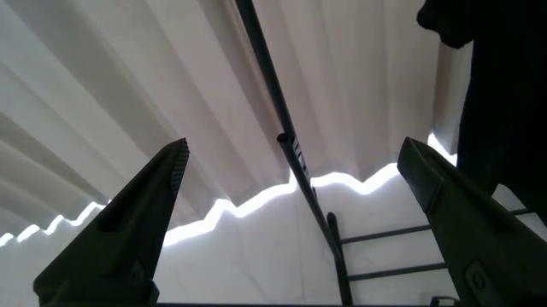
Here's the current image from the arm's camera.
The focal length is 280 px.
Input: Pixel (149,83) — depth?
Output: Around 33.9 inches.
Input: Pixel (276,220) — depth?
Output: Around 47.4 inches.
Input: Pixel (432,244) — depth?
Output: Around 38.2 inches.
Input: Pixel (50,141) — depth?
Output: Around 40.1 inches.
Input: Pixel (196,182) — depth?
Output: Around 48.0 inches.
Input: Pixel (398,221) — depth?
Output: Around 41.6 inches.
